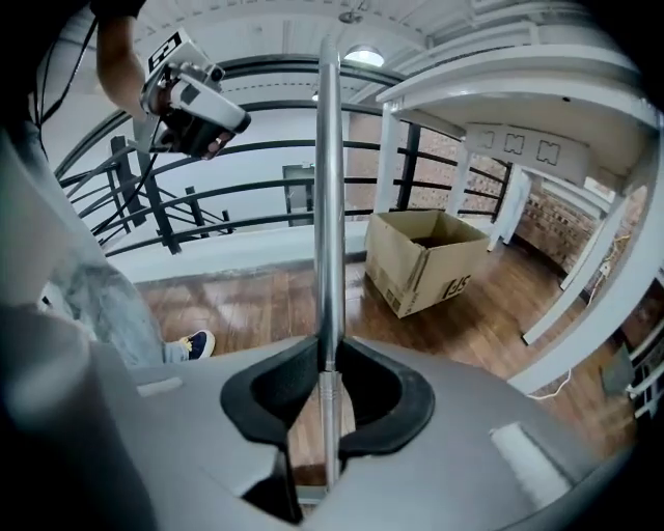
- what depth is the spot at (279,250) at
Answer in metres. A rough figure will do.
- The camera is 0.81 metres from the spot at (279,250).
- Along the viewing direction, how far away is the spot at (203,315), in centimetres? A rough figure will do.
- I'd estimate 56 centimetres.
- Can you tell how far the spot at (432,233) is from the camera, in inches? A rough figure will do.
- Estimated at 29 inches.
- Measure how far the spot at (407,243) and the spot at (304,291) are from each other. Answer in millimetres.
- They're about 464 millimetres apart.
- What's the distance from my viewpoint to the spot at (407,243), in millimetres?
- 408 millimetres, roughly.
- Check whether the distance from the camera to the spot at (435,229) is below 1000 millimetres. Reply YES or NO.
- YES
